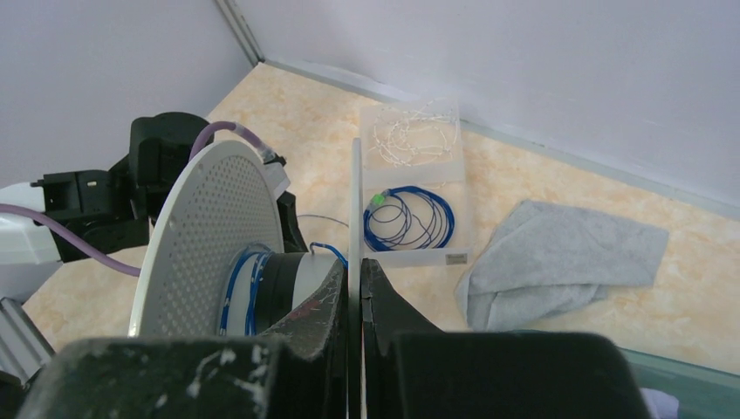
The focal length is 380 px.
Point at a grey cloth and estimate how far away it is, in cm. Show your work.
Pixel: (564, 250)
Edge pixels: (458, 284), (644, 224)
Apparent size = √((644 − 458)² + (284 − 224)²) = 195 px
Real size ≈ 27.3 cm
Distance = focal length × real size ÷ apparent size = 380 × 27.3 ÷ 195 = 53.2 cm
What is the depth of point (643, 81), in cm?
46.5
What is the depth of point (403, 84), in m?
0.74
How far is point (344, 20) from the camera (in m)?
0.69
